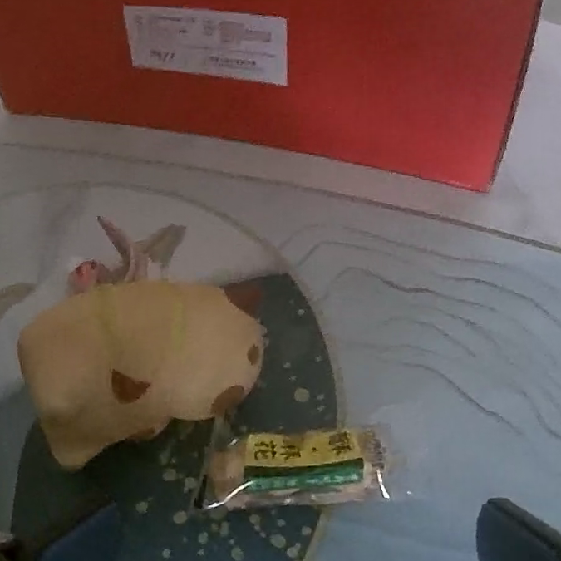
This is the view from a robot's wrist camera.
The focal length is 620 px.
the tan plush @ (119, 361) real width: 0.043 meters.
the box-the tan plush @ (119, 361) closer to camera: The tan plush.
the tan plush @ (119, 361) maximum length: 0.069 meters.
